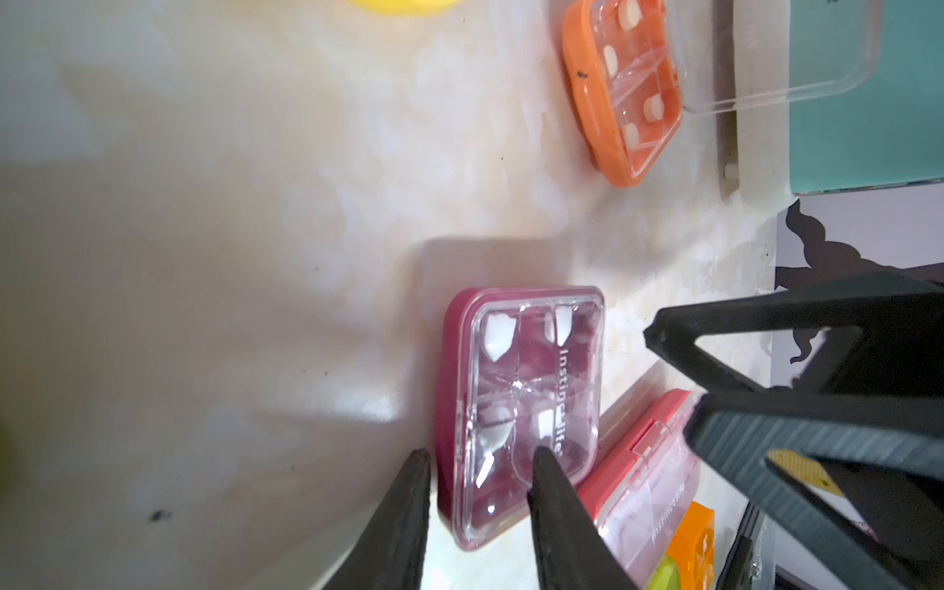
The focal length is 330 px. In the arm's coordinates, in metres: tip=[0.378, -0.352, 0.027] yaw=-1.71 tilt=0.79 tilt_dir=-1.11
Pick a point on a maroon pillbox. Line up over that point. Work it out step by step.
Maroon pillbox: pixel (515, 398)
Going straight down, the gripper lands at: (471, 473)
Gap right in the image ≈ 0.019 m
Gap up in the image ≈ 0.016 m
Image right, in the arm's axes = (cos(yaw), sin(yaw)) = (cos(-1.71), sin(-1.71)) = (-0.139, -0.990)
Image up, in the arm's axes = (-sin(yaw), cos(yaw)) = (0.990, -0.139)
Move = gap right * image right + gap up * image up = 0.019 * (-0.139, -0.990) + 0.016 * (0.990, -0.139) = (0.013, -0.021) m
Goal = tip + move = (0.378, -0.352) + (0.013, -0.021) = (0.391, -0.373) m
Length of the move = sqrt(0.013^2 + (-0.021)^2) = 0.025 m
Lined up already (within 0.02 m)? 0.025 >= 0.02, so no
